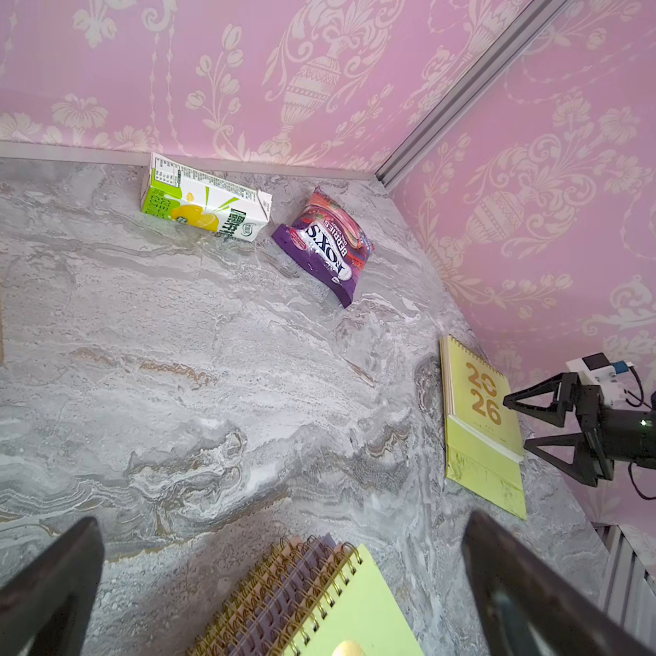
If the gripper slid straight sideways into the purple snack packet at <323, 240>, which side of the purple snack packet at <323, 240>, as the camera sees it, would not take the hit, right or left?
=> right
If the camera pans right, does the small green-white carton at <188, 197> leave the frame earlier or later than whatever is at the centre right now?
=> earlier
